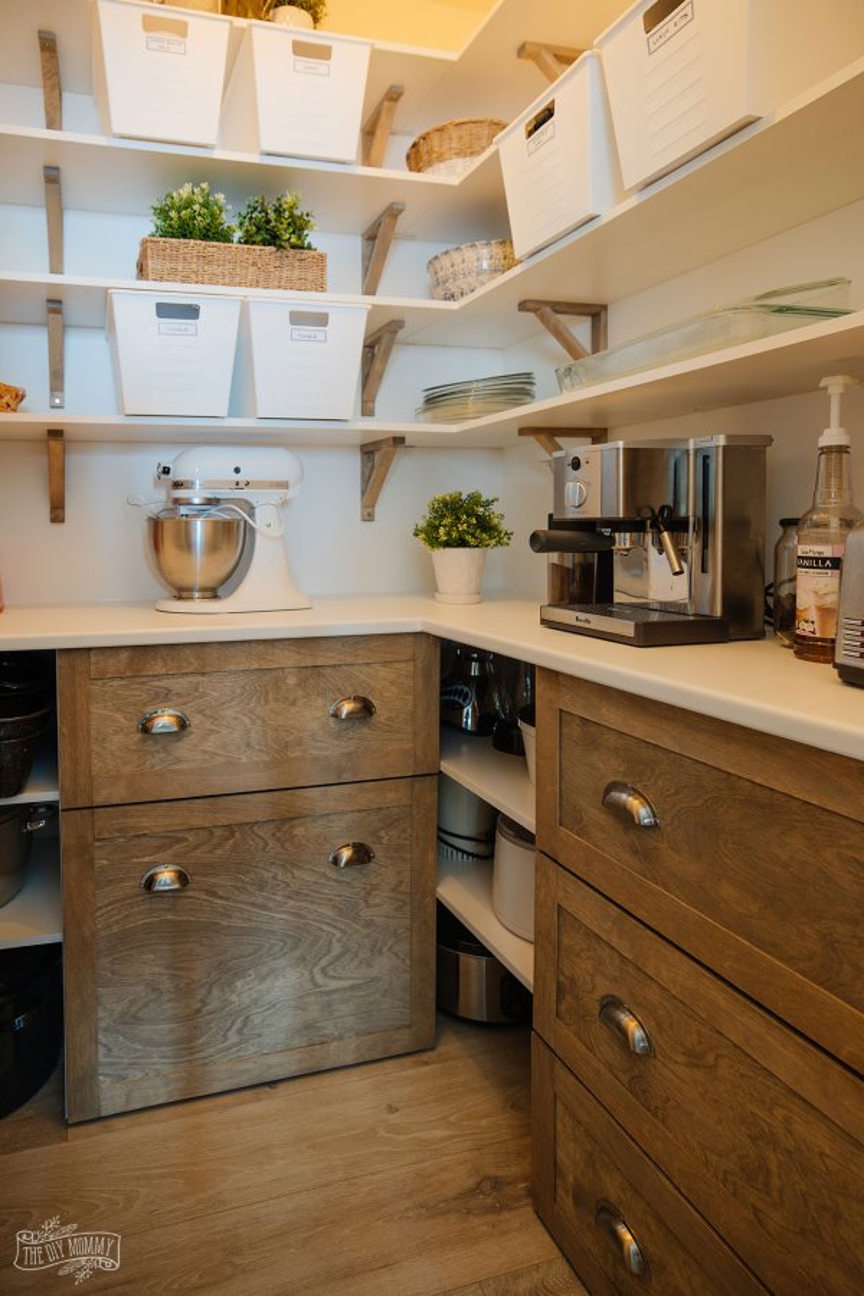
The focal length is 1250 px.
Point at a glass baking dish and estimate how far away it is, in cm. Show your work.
Pixel: (706, 333)
Opposite edges: (559, 379), (847, 287)
Apparent size = sqrt((847 - 559)^2 + (379 - 287)^2) = 302 px
Real size ≈ 40.5 cm
Distance = focal length * real size / apparent size = 1250 * 40.5 / 302 = 167.6 cm
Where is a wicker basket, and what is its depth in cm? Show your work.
Pixel: (232, 265)
Opposite edges: (138, 257), (326, 272)
Apparent size = sqrt((326 - 138)^2 + (272 - 257)^2) = 189 px
Real size ≈ 32.8 cm
Distance = focal length * real size / apparent size = 1250 * 32.8 / 189 = 216.9 cm
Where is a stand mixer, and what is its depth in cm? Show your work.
Pixel: (226, 530)
Opposite edges: (223, 611), (229, 445)
Apparent size = sqrt((229 - 223)^2 + (611 - 445)^2) = 166 px
Real size ≈ 29.4 cm
Distance = focal length * real size / apparent size = 1250 * 29.4 / 166 = 221.4 cm
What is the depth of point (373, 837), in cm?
216.5
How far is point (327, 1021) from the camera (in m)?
2.168
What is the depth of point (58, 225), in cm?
228.9
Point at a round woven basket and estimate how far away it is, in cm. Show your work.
Pixel: (452, 141)
Opposite edges: (405, 160), (504, 121)
Apparent size = sqrt((504 - 405)^2 + (160 - 121)^2) = 106 px
Real size ≈ 19.7 cm
Distance = focal length * real size / apparent size = 1250 * 19.7 / 106 = 232.3 cm
